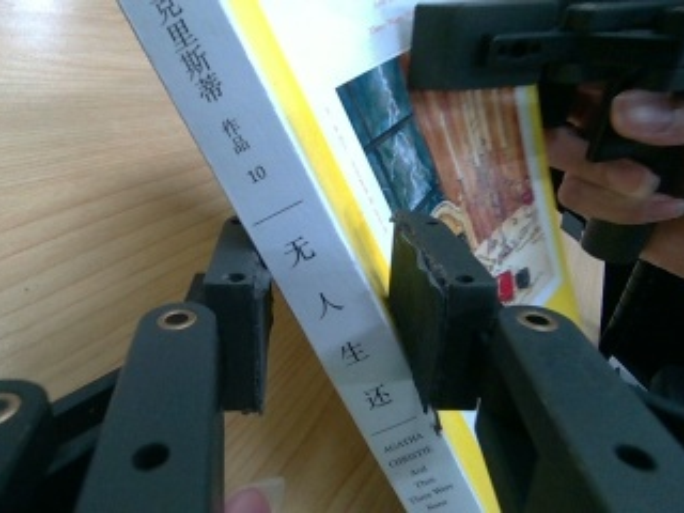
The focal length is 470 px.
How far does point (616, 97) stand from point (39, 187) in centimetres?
21.6

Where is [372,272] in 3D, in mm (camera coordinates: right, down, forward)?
(6, 3, 102)

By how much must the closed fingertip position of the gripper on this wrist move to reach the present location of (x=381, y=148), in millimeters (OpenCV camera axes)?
(14, -40, 52)

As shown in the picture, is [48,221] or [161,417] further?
[48,221]

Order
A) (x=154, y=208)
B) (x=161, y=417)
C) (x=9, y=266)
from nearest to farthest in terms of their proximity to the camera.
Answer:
(x=161, y=417)
(x=9, y=266)
(x=154, y=208)

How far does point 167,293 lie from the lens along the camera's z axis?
0.169 m

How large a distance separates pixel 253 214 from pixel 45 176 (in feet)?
0.450

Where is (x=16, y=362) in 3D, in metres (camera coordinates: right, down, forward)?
(-0.094, 0.031, 0.125)

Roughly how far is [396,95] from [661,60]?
80mm

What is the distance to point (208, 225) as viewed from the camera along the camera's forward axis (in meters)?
0.205

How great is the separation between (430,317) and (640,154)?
15.4 centimetres

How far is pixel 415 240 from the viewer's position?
0.094 m

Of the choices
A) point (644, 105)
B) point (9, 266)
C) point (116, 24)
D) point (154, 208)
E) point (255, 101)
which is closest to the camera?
point (255, 101)

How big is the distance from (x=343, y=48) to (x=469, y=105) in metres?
0.062

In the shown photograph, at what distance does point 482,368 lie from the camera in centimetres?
8.3

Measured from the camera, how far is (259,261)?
9.0 centimetres

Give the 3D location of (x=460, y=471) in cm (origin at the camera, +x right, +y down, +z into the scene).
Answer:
(2.6, 4.7, 10.4)

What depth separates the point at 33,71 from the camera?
0.215 m

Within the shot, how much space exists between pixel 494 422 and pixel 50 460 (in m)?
0.067

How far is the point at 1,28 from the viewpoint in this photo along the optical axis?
0.741 ft

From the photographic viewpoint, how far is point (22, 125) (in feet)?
0.617

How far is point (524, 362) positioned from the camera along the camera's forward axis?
0.067 metres

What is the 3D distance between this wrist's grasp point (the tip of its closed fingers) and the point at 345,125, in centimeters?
5.6

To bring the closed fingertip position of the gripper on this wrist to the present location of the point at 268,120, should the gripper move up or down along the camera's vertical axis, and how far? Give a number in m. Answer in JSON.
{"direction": "up", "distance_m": 0.026}

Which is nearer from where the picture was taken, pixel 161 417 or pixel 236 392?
pixel 161 417

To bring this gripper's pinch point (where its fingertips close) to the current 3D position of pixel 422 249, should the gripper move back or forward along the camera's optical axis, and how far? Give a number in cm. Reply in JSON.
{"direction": "back", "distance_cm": 2.2}
